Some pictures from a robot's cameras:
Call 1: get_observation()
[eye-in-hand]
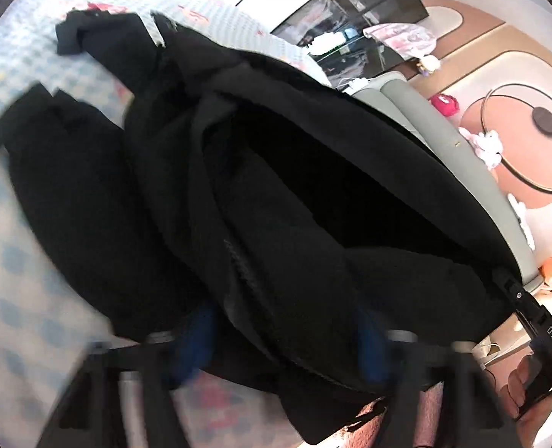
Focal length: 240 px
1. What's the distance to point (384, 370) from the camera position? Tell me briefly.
0.060 m.
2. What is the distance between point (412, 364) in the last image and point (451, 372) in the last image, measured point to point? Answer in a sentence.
The distance is about 0.014 m.
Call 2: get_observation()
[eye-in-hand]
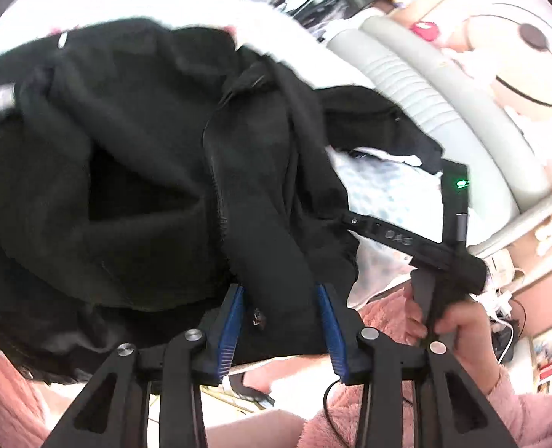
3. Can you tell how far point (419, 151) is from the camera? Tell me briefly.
Maybe 0.482 m.
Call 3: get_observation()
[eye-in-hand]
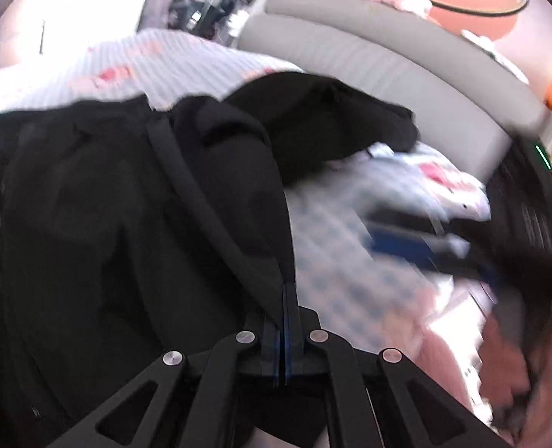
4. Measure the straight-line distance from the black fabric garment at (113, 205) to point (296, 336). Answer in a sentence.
They're about 0.187 m apart.
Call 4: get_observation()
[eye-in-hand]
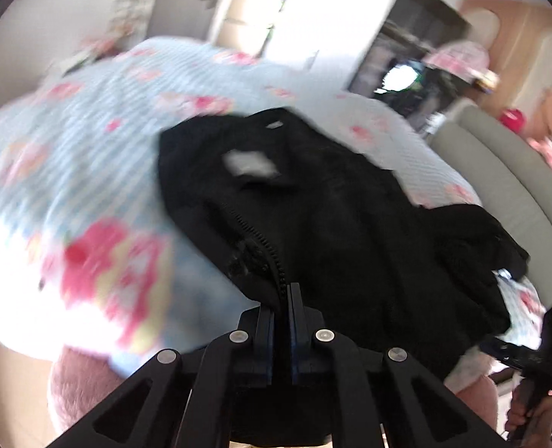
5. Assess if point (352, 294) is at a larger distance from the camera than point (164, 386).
Yes
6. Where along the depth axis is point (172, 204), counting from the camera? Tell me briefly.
Roughly 0.270 m.
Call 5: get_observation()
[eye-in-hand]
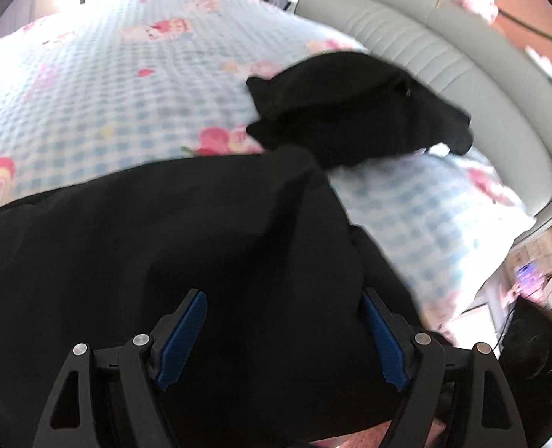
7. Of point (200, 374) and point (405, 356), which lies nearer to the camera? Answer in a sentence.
Point (405, 356) is nearer.
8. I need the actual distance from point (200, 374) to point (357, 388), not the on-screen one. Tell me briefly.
0.081 m or so.
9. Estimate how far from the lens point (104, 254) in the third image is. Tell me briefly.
Maybe 0.153 m.
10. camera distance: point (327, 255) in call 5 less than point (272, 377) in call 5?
No
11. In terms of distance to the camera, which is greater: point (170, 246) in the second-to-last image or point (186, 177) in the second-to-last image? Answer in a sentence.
Point (186, 177) in the second-to-last image, it's more distant.
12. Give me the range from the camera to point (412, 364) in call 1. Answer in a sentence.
It's about 0.052 m away.
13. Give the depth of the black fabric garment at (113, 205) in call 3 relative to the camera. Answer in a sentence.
Its depth is about 0.174 m.
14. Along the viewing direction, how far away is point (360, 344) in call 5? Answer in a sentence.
Point (360, 344) in call 5 sits about 0.095 m away.
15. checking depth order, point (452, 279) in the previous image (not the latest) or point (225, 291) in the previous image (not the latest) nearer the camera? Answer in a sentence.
It looks like point (225, 291) in the previous image (not the latest) is nearer.
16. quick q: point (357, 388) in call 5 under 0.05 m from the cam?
No
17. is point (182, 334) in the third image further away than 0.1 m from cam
Yes
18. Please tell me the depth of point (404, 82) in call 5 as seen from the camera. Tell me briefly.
Roughly 0.246 m from the viewpoint.
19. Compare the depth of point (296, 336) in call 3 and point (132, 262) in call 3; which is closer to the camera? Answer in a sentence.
It looks like point (296, 336) in call 3 is nearer.
